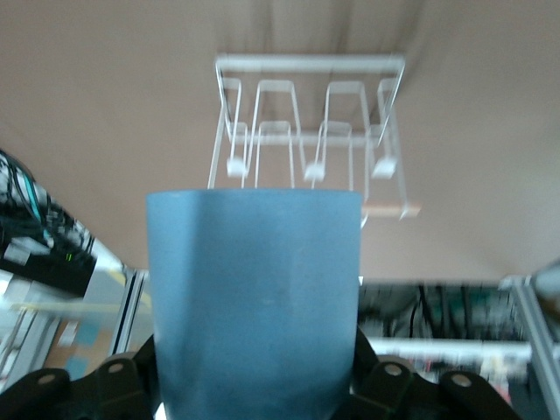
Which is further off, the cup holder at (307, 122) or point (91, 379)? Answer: The cup holder at (307, 122)
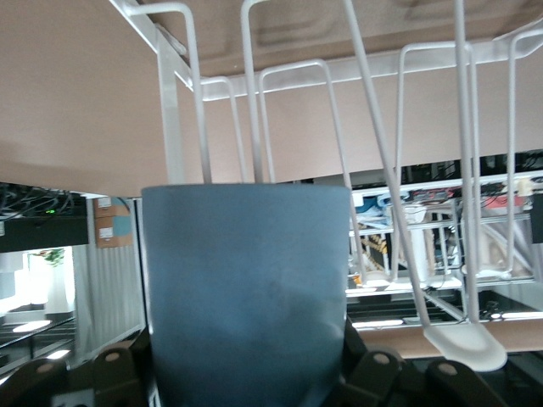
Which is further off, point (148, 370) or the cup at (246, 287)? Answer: Point (148, 370)
